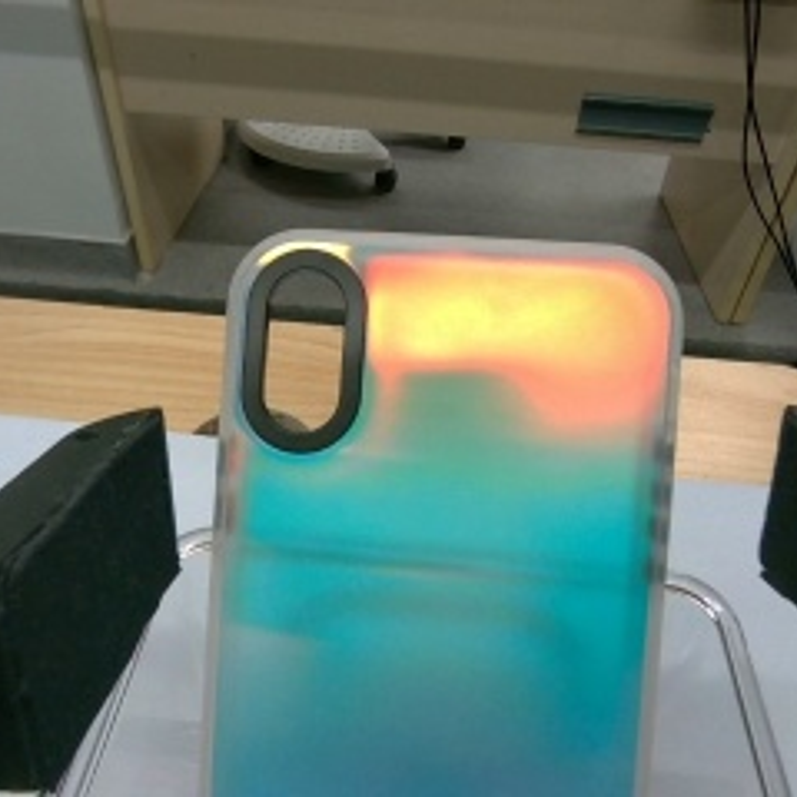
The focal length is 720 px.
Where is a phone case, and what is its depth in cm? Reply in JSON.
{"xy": [440, 549], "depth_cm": 11.6}
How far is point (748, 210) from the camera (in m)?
1.346
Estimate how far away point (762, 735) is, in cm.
17.8
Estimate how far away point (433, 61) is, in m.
1.155
